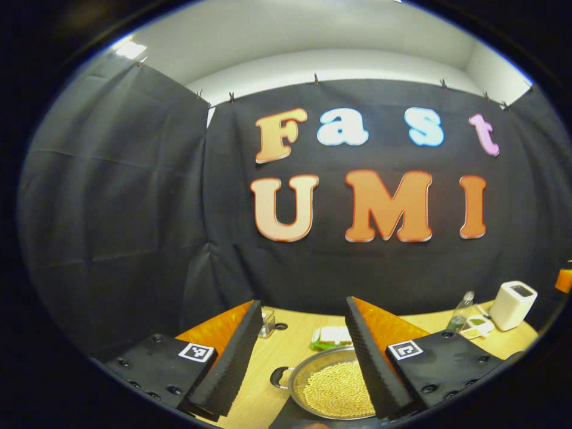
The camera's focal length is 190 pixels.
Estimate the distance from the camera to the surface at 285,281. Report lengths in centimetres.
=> 77.9 centimetres
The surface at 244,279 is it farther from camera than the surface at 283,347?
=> Yes
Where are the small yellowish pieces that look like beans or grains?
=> They are in the round metal pan on the table.
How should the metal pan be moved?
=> Hold it by its dark handle and keep it level so the contents don't spill.
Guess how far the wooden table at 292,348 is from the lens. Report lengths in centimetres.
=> 44.9 centimetres
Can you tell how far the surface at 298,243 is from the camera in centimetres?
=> 75.3 centimetres
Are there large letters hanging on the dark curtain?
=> Yes, there are.
